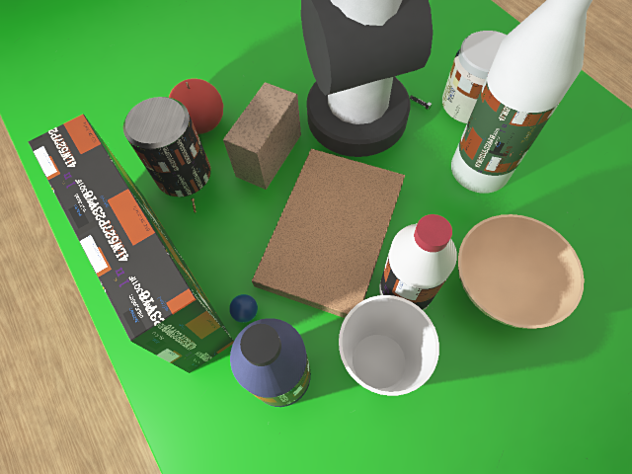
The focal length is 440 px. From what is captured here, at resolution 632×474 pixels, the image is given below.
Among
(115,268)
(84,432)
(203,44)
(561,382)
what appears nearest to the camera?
(115,268)

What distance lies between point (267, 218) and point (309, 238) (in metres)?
0.070

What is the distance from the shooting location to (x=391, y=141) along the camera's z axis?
23.08 inches

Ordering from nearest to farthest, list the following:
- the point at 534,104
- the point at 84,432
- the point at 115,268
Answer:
the point at 115,268
the point at 534,104
the point at 84,432

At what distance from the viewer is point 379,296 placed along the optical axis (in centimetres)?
41.6

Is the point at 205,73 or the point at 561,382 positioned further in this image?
the point at 205,73

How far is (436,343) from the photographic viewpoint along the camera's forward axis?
39.6cm

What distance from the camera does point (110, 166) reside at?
40.9 cm

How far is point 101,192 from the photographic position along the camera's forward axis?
0.397m

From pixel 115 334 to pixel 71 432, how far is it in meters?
0.808

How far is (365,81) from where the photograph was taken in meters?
0.496

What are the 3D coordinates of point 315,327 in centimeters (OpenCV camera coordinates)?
(-0.1, 10.2, 49.8)

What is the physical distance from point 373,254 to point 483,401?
19.2 centimetres

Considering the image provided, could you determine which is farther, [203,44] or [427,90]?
[203,44]

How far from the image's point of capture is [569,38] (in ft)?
1.225

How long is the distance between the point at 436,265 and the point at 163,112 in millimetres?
340

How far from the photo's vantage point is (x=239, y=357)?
0.361 meters

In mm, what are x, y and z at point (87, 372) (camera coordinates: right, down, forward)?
(-602, 358, 1168)

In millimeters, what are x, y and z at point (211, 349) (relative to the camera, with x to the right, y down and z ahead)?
(-109, 117, 463)

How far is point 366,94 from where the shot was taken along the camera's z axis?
1.738 feet

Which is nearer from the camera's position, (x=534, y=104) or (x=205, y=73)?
(x=534, y=104)

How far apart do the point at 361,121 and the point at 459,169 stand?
138mm

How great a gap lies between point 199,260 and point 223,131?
195 millimetres
